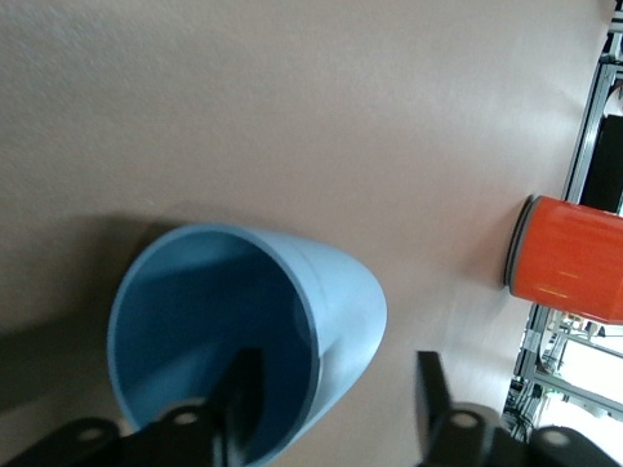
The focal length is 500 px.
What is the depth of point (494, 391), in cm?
101.1
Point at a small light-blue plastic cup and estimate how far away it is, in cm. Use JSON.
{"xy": [213, 290], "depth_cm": 20.3}
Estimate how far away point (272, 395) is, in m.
0.19
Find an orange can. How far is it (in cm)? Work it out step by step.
Location: (582, 261)
Endpoints: (566, 311), (597, 209)
Size in pixels = sqrt((597 - 566)^2 + (311 - 209)^2) = 107 px
Actual size: about 16.6 cm
Depth = focal length * actual size / size in pixels = 500 * 16.6 / 107 = 77.6 cm
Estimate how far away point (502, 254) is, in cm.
74.6
